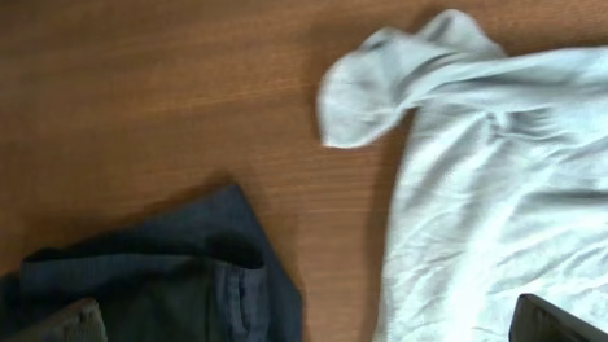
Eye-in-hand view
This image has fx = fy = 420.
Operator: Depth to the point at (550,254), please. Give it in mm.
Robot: 288
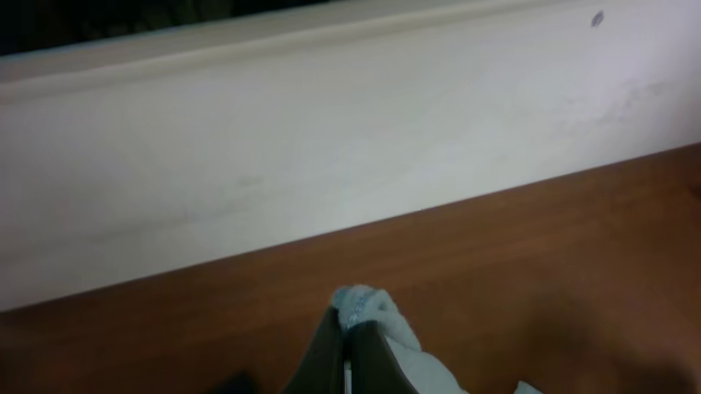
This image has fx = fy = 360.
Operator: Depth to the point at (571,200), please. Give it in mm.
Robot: 698
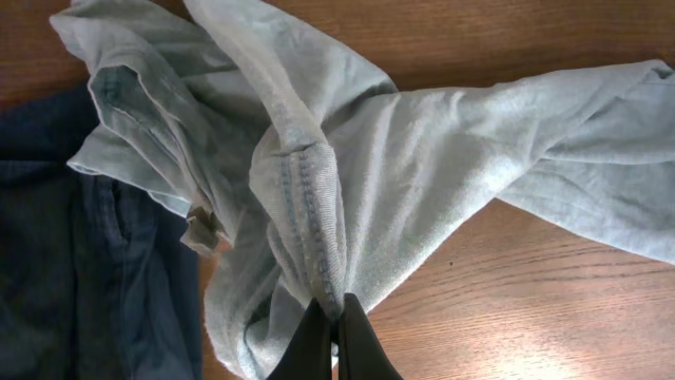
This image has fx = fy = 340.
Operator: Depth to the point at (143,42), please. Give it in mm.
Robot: 206
